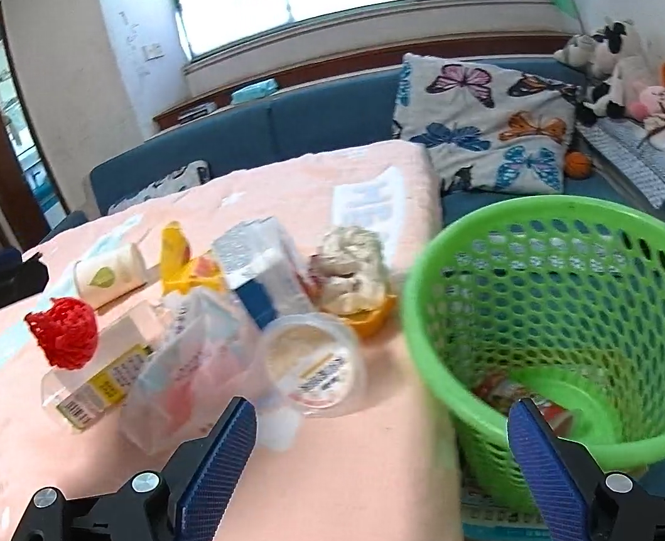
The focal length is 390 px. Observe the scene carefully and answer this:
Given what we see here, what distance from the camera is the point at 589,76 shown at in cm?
97.6

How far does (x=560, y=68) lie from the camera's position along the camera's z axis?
102.9cm

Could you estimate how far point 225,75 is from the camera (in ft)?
6.468

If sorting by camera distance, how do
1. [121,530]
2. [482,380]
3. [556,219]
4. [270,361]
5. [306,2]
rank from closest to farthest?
[121,530] → [270,361] → [556,219] → [482,380] → [306,2]

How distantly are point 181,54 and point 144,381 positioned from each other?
2330 millimetres

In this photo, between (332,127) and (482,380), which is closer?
(482,380)

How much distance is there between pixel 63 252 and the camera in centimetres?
72.1

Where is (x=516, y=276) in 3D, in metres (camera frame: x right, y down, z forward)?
(0.187, 0.004, 0.365)

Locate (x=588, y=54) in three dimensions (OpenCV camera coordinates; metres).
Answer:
(0.812, -0.747, 0.929)

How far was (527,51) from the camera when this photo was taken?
1260 millimetres

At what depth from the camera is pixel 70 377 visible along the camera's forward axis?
26.4 centimetres

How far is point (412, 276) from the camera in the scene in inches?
11.24

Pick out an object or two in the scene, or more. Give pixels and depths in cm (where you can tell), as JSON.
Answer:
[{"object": "clear box", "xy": [123, 339]}, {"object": "lidded tub", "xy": [314, 365], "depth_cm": 23.0}, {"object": "table", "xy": [316, 524], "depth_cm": 16.9}, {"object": "green basket", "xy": [573, 335], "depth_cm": 37.9}, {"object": "red mesh ball", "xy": [64, 333]}]

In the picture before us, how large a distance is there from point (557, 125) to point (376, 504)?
48.10 inches

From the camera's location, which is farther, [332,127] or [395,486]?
[332,127]

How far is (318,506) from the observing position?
177mm

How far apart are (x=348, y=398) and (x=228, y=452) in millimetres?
138

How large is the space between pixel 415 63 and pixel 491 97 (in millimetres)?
272
